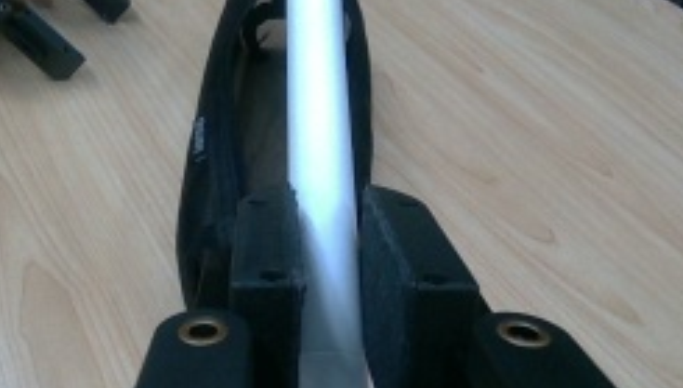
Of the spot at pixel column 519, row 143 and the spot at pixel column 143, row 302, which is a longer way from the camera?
the spot at pixel column 519, row 143
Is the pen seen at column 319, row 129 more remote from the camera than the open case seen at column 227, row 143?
no
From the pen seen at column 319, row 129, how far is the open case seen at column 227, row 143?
4.1 inches
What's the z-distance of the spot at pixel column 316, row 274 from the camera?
3.9 inches
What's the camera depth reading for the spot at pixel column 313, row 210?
4.2 inches
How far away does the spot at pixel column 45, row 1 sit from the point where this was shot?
14.9 inches
